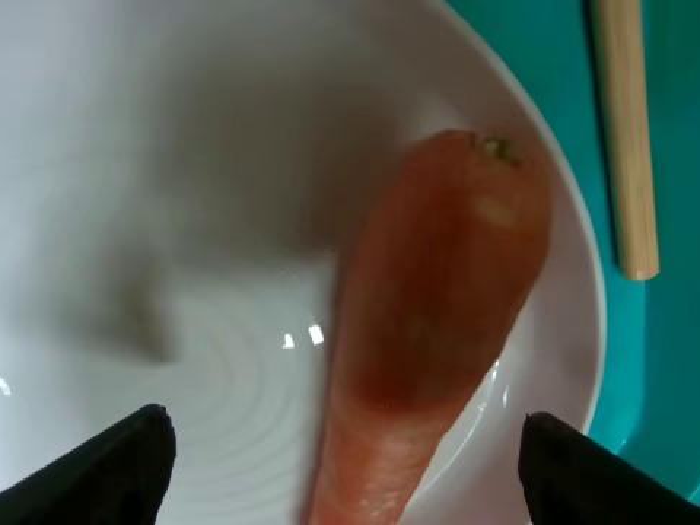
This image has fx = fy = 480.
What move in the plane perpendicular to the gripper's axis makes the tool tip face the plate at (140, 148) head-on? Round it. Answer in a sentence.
To center the plate on the tool axis, the gripper moves 4 centimeters to the left and 5 centimeters up.
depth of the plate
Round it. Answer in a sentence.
From where the picture was taken, the plate is about 9 centimeters away.
